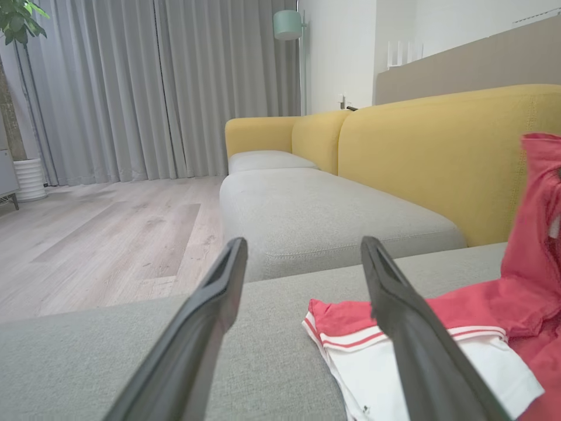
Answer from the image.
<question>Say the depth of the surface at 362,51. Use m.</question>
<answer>1.85 m</answer>
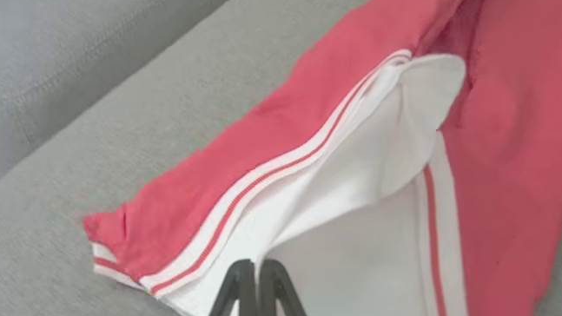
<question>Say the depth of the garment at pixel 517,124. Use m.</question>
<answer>0.22 m</answer>
